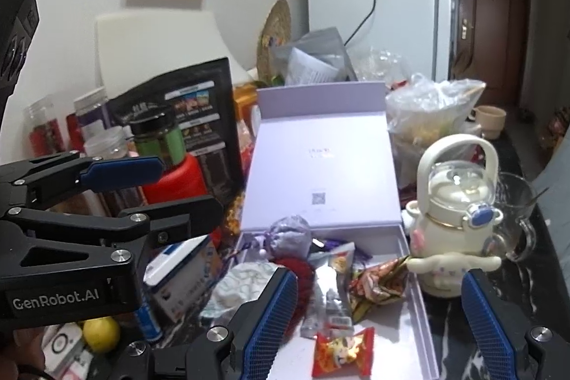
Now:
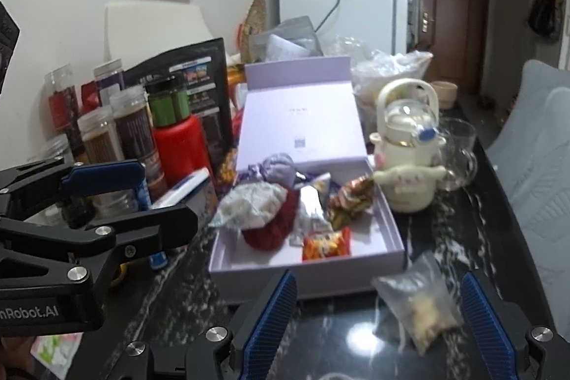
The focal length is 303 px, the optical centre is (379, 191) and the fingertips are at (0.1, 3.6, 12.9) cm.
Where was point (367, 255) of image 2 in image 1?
out of view
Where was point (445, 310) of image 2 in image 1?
out of view
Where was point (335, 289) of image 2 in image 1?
out of view
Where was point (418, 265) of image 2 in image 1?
out of view
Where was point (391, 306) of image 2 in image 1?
out of view
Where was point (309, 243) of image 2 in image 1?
[323, 346]
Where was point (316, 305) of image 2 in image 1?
out of view
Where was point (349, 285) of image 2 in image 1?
out of view
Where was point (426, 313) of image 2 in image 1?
out of view
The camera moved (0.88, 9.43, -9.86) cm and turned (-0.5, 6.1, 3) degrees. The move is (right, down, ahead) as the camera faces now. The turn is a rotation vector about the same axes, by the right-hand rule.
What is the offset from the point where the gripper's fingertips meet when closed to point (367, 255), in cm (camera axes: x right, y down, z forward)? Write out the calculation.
Match in image 1: out of view, so can't triangulate
Depth by eye ≈ 31.9 cm
Right of the camera = (x - centre x) * depth / focal length = (367 - 379) * 31.9 / 303 = -1.3 cm
Down from the camera = (y - centre y) * depth / focal length = (255 - 191) * 31.9 / 303 = 6.7 cm
From the fingertips = (right, down, depth) - fingertips = (-1.3, 6.7, 31.9) - (0.1, 3.6, 12.9) = (-1.4, 3.1, 19.0) cm
Between the fingers? no
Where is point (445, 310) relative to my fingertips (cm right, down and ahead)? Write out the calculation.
Match in image 1: out of view, so can't triangulate
Depth by eye ≈ 29.5 cm
Right of the camera ≈ 7.0 cm
Down from the camera ≈ 12.4 cm
From the fingertips = (right, down, depth) - fingertips = (7.0, 12.4, 29.5) - (0.1, 3.6, 12.9) = (6.9, 8.8, 16.6) cm
Between the fingers? no
